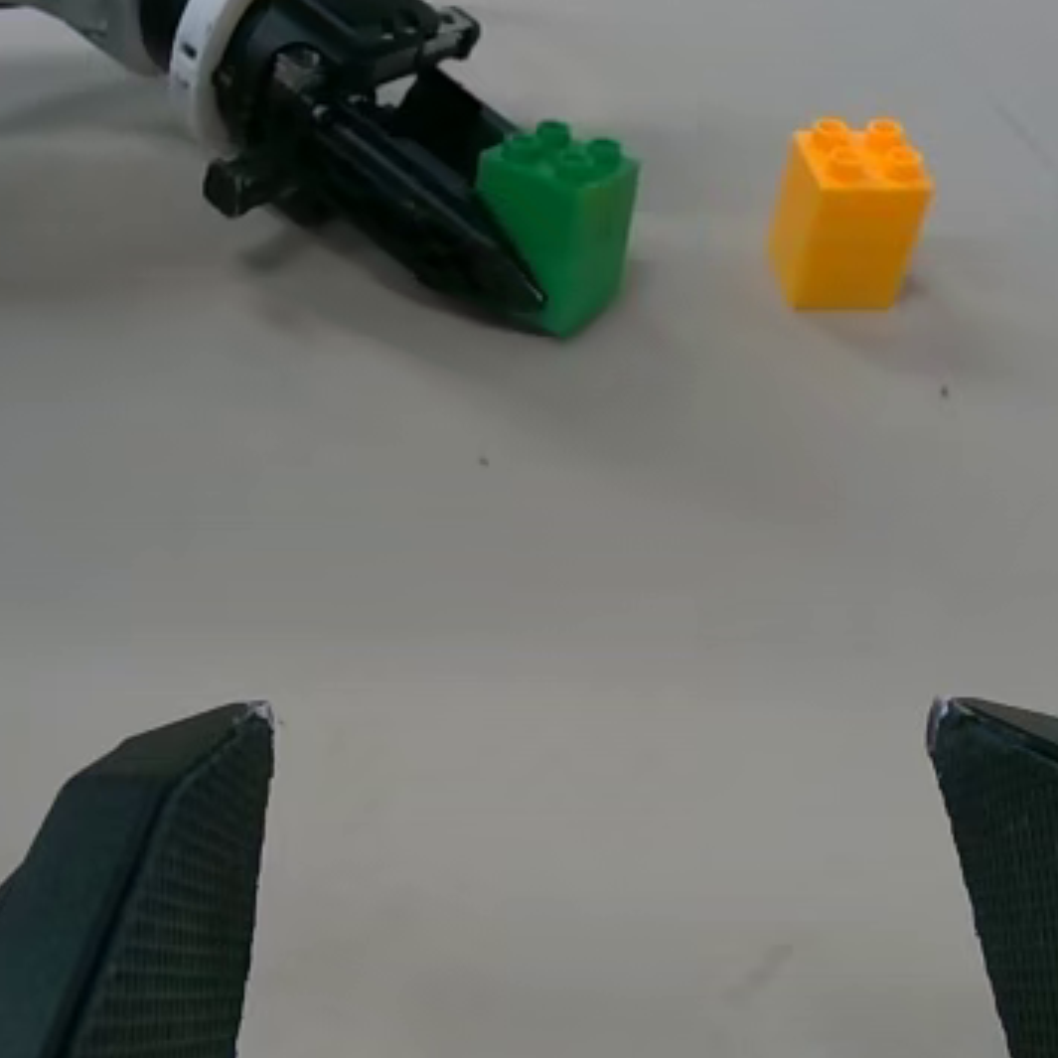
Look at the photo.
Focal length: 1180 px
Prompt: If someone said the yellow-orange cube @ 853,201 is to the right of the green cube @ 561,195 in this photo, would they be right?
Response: Yes.

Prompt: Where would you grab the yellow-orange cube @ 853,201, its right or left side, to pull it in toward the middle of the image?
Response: Left.

